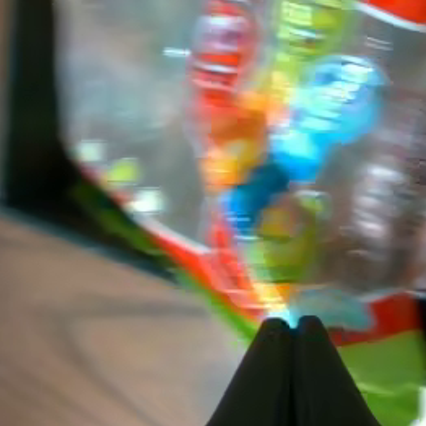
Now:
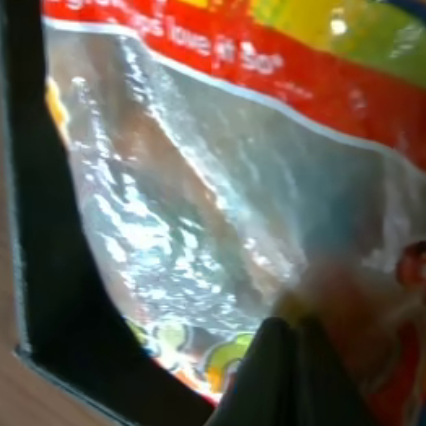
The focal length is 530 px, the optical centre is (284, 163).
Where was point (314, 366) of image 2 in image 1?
on the gripper
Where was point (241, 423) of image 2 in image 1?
on the gripper
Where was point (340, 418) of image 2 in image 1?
on the gripper
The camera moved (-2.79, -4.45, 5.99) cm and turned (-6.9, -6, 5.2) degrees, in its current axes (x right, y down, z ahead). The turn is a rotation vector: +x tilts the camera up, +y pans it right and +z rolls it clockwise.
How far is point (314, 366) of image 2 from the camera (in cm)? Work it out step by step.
Same point in image 1: it moves with the camera, so can't triangulate
Depth ≈ 7.4 cm
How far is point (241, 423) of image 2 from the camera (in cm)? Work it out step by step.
Same point in image 1: it moves with the camera, so can't triangulate
Depth ≈ 6.0 cm
